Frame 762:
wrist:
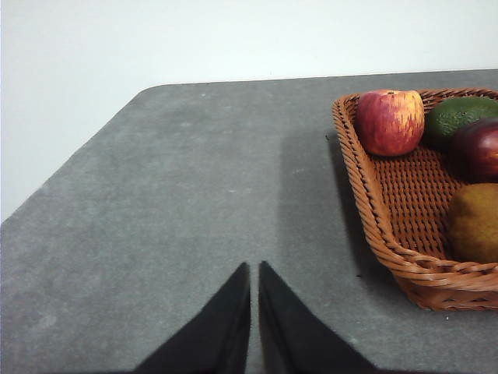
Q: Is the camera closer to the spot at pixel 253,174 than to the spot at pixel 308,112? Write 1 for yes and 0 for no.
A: 1
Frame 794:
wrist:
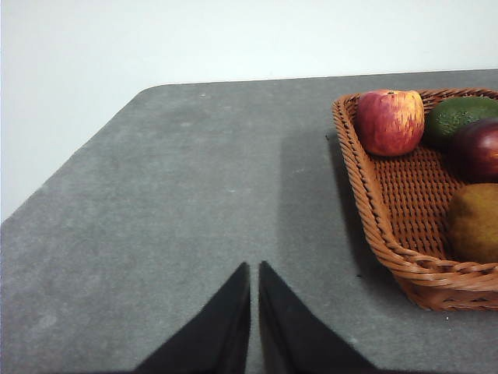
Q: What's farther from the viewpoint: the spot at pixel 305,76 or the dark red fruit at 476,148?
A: I'd go with the spot at pixel 305,76.
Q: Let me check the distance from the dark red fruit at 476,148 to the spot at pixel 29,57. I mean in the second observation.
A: 31.4 inches or so.
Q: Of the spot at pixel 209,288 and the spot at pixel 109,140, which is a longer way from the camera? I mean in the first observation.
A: The spot at pixel 109,140 is further.
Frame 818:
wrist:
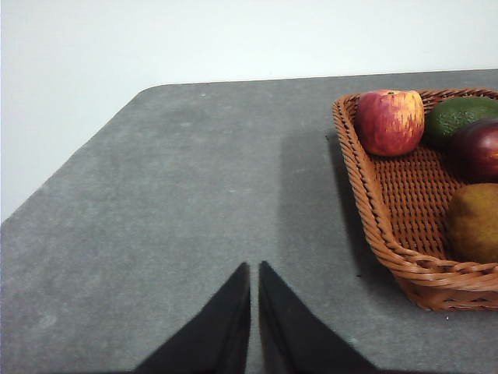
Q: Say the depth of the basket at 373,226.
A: 8.8 inches, roughly.
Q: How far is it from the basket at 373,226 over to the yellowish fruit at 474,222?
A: The distance is about 3.3 inches.
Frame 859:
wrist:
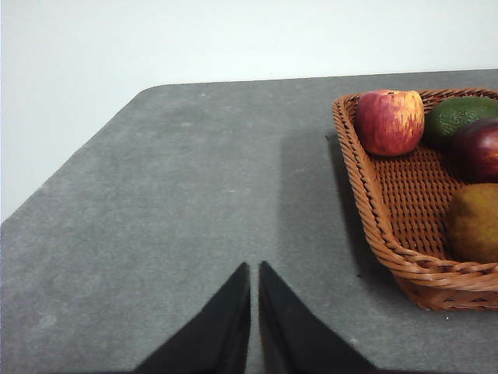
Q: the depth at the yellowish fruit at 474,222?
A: About 9.9 inches from the camera.
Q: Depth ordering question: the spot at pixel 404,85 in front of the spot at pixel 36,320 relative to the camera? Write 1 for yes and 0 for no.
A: 0
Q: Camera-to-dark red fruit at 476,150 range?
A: It's about 12.4 inches away.
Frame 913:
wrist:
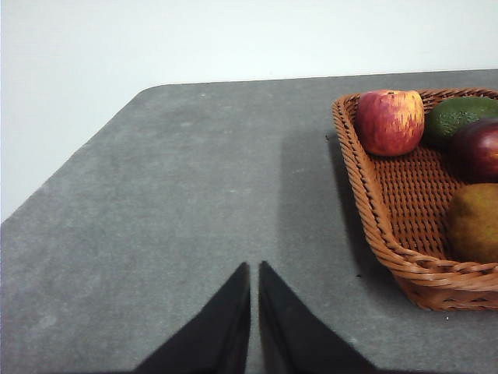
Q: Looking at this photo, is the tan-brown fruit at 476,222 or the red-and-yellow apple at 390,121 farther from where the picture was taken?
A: The red-and-yellow apple is farther.
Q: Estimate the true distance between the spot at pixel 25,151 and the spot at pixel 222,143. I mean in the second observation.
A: 23.1 inches
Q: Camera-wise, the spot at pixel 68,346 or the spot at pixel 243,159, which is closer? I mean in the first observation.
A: The spot at pixel 68,346 is closest.
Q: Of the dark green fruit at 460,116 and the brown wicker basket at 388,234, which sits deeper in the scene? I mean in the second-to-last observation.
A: The dark green fruit sits farther back.
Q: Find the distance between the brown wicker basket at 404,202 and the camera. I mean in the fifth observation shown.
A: Somewhere near 12.7 inches.
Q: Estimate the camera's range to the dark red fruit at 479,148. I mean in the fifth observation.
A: That's 12.3 inches.
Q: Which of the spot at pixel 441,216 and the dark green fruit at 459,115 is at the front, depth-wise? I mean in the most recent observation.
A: The spot at pixel 441,216 is nearer the lens.
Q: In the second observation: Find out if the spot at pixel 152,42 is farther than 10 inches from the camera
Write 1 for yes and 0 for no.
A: 1
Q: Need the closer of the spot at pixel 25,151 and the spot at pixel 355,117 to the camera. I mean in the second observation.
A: The spot at pixel 355,117 is closer.
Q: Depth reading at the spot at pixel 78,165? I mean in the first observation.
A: Looks like 17.8 inches.
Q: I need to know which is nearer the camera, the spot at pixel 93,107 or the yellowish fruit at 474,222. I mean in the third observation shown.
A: the yellowish fruit at 474,222
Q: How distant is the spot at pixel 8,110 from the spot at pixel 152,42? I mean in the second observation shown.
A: Around 14.4 inches.
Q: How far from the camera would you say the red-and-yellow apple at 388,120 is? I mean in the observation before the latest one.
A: Around 13.9 inches.
